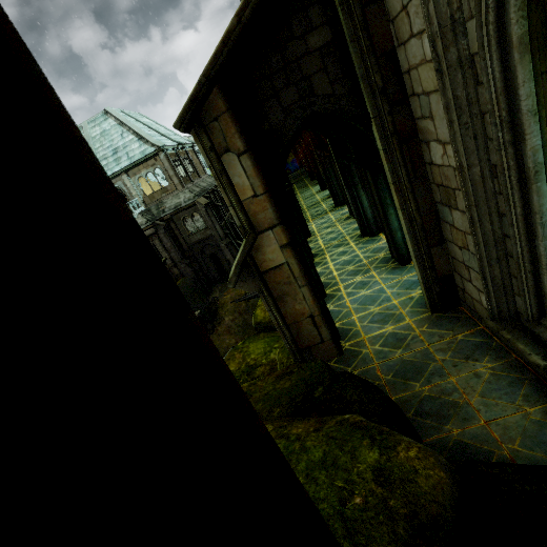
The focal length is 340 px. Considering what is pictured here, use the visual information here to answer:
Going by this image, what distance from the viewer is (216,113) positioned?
18.1 feet

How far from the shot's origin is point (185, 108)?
5.37 meters

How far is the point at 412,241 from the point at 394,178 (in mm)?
1267

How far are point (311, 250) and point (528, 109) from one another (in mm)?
10063

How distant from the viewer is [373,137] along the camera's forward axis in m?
6.17

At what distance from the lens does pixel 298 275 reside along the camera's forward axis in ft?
21.4

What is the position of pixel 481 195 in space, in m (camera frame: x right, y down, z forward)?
(2.97, -1.11, 4.98)

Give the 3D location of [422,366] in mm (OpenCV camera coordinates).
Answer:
(2664, 1682, 6029)

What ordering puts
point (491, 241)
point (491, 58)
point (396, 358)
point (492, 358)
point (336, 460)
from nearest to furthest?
point (336, 460)
point (491, 58)
point (491, 241)
point (492, 358)
point (396, 358)

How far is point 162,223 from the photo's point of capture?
32.1 meters

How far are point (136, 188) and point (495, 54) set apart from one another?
3427 centimetres

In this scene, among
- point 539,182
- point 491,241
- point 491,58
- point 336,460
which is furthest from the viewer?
point 491,241

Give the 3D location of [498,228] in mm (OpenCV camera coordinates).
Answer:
(3271, -640, 5055)

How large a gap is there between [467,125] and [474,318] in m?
3.64

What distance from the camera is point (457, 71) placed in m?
4.42

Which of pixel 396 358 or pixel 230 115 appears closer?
pixel 230 115

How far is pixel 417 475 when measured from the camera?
8.21ft

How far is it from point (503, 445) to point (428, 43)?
5184mm

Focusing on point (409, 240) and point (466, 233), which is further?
point (409, 240)

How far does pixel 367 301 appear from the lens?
28.6ft

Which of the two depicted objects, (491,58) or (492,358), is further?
(492,358)

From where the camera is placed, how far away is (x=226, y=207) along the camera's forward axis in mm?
42401

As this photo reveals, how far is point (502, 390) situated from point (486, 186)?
2970 mm
